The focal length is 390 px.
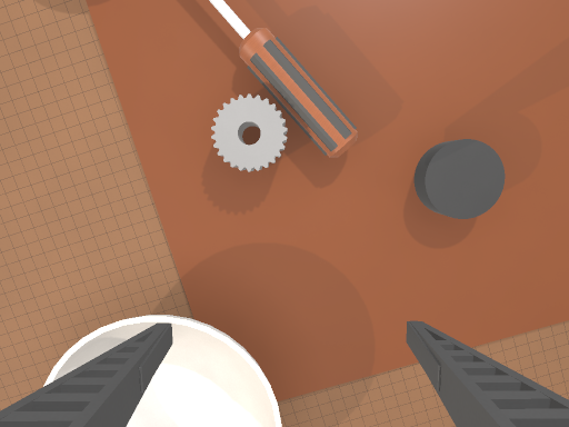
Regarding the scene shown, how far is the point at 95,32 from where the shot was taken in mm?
219

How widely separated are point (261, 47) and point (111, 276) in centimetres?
15.9

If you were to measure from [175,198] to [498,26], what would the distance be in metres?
0.208

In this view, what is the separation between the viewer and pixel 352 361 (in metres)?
0.242

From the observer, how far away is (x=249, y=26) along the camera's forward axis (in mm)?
216

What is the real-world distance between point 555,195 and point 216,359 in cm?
22.5

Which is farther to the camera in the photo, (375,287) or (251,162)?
(375,287)

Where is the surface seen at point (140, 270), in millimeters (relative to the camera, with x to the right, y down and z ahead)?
(-88, 35, 236)

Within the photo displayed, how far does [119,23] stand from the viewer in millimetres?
216

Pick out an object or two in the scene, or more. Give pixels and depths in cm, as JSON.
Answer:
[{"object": "bowl", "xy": [188, 376], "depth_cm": 23.8}, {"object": "screwdriver", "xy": [292, 87], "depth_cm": 20.0}, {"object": "gear", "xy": [233, 125], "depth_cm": 20.0}, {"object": "cap", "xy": [459, 178], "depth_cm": 20.9}]

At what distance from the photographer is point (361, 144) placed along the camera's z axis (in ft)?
0.738

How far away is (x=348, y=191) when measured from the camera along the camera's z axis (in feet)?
0.749

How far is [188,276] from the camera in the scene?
234mm

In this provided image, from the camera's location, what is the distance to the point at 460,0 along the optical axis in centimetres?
21.5

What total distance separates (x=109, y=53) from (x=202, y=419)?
8.82 inches

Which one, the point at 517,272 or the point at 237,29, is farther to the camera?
the point at 517,272

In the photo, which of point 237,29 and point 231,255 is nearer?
point 237,29

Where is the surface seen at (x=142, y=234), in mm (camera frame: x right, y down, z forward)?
(-85, 12, 234)
